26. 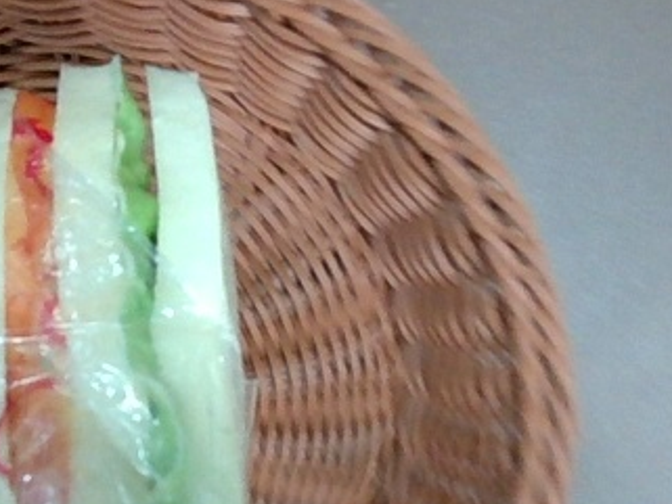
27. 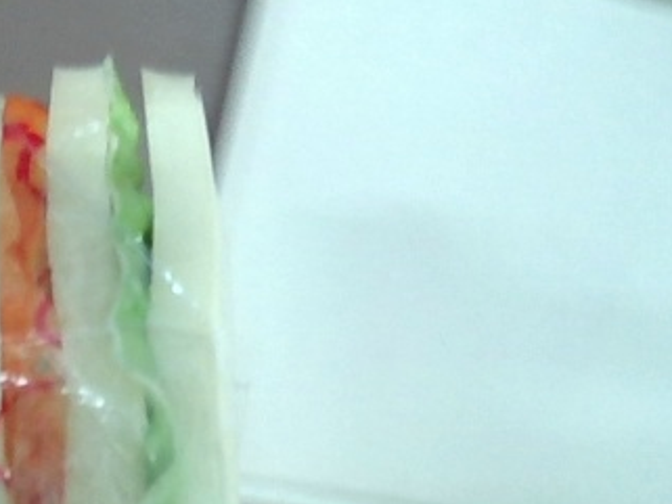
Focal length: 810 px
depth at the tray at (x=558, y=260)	38.2 cm
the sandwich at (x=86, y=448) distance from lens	9.3 cm
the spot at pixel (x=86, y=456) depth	9.3 cm
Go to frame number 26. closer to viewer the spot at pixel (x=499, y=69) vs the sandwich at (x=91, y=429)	The sandwich at (x=91, y=429)
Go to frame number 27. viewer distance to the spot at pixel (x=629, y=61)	37.6 cm
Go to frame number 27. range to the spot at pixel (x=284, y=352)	35.5 cm
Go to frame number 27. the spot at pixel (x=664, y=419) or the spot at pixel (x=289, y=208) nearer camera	The spot at pixel (x=289, y=208)
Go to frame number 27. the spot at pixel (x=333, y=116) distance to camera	34.6 cm
